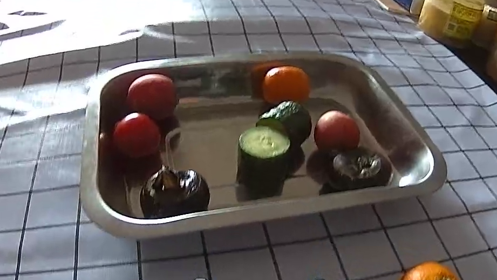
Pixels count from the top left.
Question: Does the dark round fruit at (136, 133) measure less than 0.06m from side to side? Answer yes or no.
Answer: yes

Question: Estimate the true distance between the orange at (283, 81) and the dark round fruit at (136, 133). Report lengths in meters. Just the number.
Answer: 0.130

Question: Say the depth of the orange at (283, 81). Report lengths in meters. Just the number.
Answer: 0.329

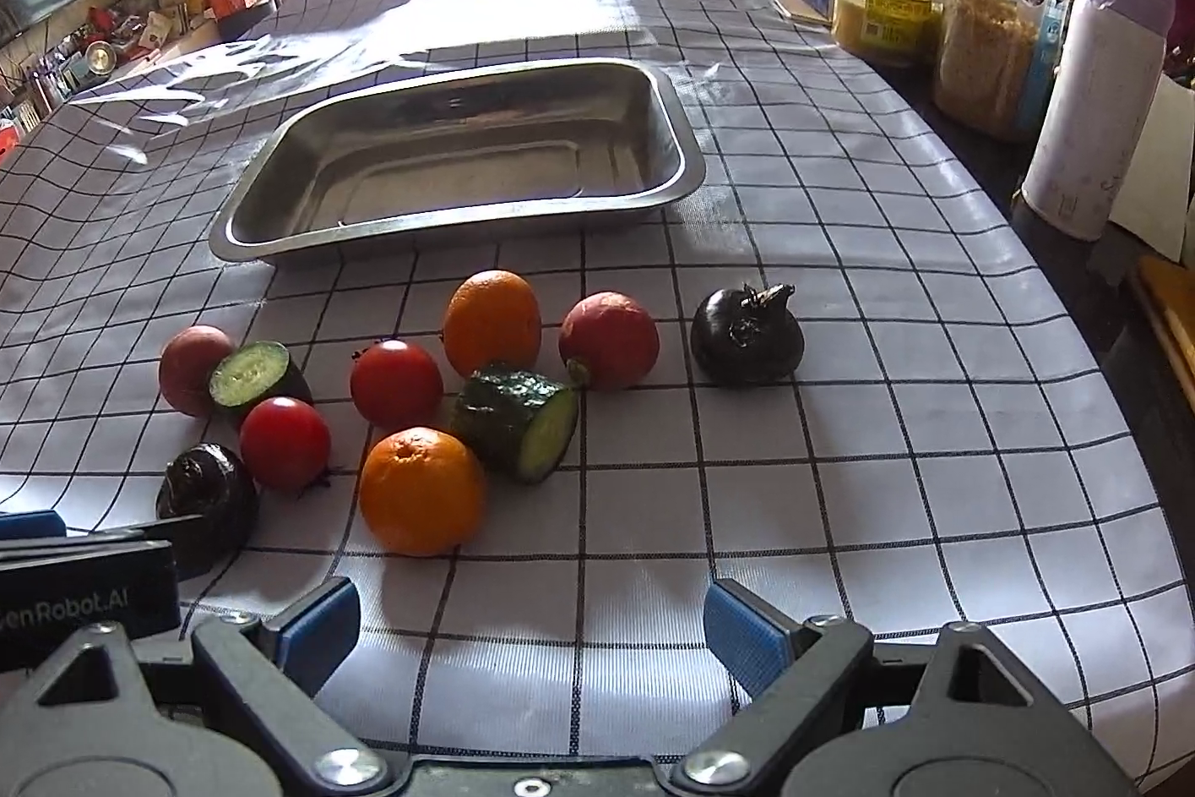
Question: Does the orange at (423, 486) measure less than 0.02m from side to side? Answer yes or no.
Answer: no

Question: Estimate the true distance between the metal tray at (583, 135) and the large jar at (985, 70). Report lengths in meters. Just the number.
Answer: 0.305

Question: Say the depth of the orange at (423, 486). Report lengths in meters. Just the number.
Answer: 0.183

